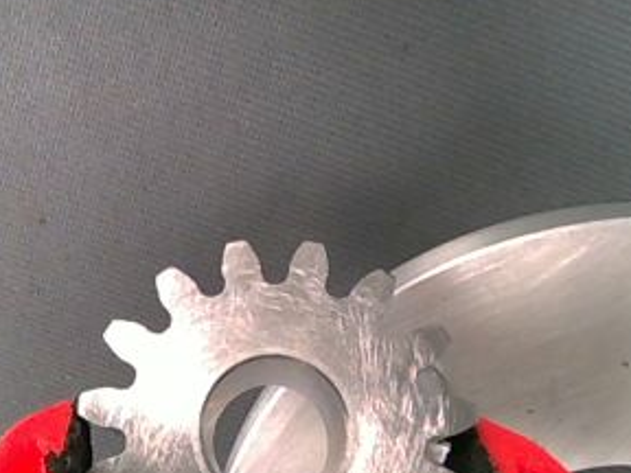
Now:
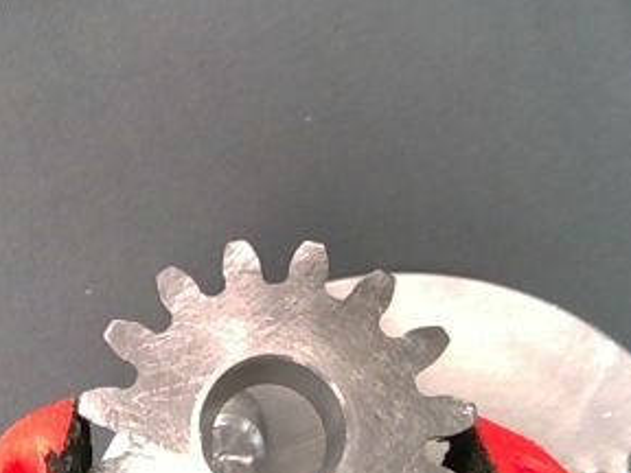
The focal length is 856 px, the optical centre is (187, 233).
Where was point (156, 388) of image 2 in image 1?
moved
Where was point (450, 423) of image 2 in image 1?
on the gripper
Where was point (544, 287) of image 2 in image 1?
out of view
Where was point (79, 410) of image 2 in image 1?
on the gripper
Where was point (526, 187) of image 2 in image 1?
out of view
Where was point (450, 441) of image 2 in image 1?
on the gripper
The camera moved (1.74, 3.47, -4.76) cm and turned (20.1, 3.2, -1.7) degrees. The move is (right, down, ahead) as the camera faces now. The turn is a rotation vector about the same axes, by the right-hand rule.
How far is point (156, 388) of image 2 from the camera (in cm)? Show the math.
Same point in image 1: it moved, so can't triangulate
Depth by eye ≈ 8.8 cm
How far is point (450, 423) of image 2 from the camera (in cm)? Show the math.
Same point in image 1: it moves with the camera, so can't triangulate
Depth by eye ≈ 8.7 cm
